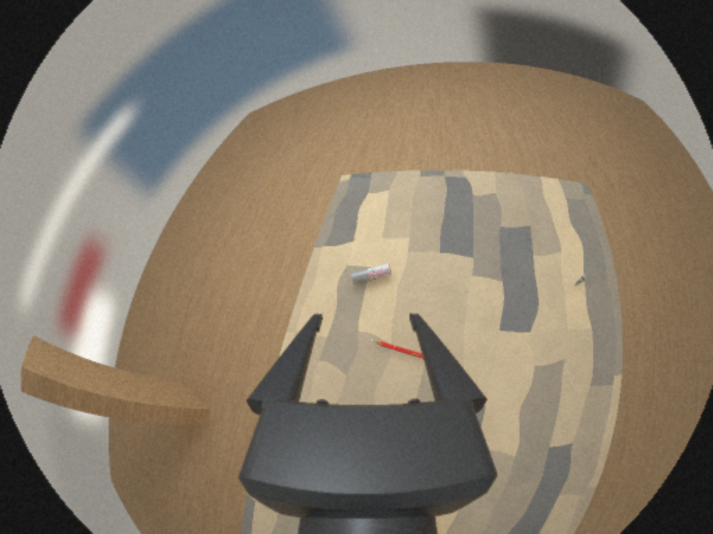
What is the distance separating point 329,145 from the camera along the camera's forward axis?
225.2 cm

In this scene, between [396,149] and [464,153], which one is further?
[396,149]

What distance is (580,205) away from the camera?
329mm

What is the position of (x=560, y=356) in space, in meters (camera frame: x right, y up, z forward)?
(0.321, -0.141, 0.249)

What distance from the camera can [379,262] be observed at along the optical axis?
43.7 cm

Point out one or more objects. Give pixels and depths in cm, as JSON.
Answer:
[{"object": "battery", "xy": [371, 273], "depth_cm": 40.9}, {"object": "pencil", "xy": [398, 349], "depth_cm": 34.6}]

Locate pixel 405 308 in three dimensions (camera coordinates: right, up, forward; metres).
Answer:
(0.083, -0.069, 0.380)

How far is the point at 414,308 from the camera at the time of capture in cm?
37.5

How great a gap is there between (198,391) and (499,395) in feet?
6.856

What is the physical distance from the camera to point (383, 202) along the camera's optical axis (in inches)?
19.70

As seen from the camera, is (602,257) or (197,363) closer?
(602,257)

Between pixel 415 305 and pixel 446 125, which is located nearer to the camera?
pixel 415 305

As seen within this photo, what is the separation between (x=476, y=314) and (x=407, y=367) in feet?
0.455

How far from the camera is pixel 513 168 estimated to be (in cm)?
138.0

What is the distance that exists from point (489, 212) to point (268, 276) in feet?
5.229

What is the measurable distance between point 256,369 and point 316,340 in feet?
4.093

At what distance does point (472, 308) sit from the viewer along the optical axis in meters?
0.341

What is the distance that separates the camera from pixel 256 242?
190.9 centimetres
